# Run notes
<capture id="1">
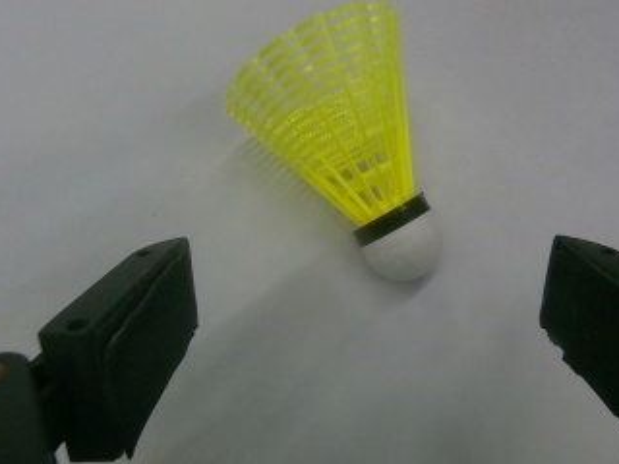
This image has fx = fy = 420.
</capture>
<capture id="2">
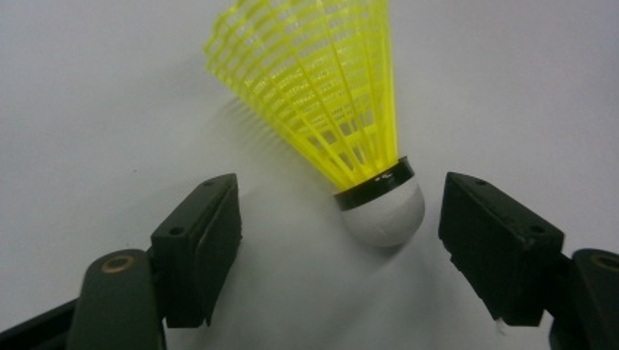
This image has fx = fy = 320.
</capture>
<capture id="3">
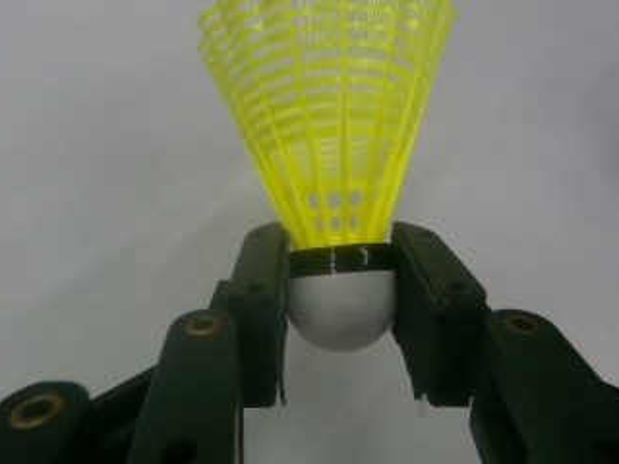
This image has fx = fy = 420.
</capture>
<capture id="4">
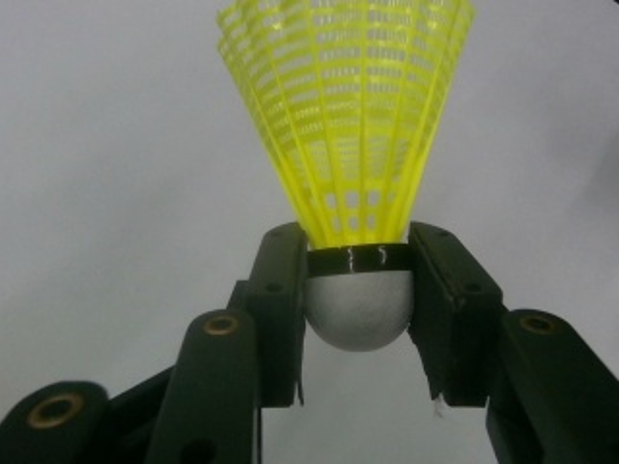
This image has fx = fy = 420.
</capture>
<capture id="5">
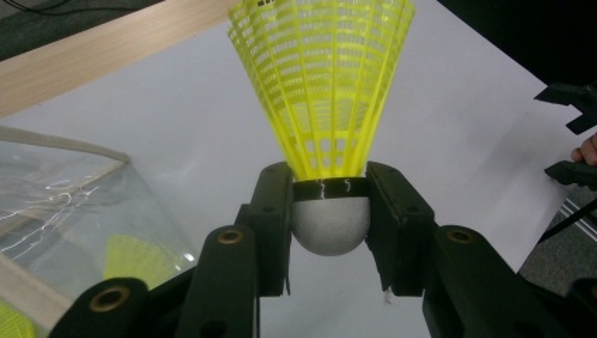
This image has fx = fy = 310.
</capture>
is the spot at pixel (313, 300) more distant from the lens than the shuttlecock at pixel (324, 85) yes
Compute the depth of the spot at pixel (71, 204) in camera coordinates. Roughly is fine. 30 cm
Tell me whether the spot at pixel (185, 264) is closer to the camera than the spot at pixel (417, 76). yes
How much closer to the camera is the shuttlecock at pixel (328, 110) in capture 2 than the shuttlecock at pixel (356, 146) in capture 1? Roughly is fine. 4 cm
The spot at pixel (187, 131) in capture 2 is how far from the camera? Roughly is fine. 12 cm
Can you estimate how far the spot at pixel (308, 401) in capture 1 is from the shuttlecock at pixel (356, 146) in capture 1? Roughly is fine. 8 cm
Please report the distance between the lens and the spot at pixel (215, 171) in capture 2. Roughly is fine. 12 cm
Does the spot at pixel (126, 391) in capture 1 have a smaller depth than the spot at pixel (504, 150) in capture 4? yes
